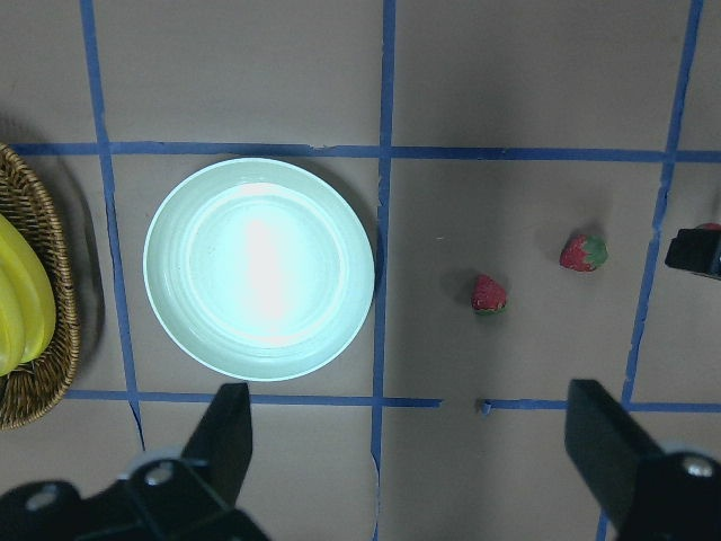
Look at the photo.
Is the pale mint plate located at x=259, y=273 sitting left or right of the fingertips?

Left

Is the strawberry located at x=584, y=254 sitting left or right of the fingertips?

Right

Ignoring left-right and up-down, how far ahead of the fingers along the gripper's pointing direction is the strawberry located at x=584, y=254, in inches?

Roughly 11.2 inches

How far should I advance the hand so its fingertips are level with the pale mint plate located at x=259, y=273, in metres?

Roughly 0.306 metres

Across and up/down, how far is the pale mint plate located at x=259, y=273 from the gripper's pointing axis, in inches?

Left by 4.6 inches; down by 1.2 inches

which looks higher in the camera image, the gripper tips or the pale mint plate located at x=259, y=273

The pale mint plate located at x=259, y=273

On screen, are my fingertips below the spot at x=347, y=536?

No

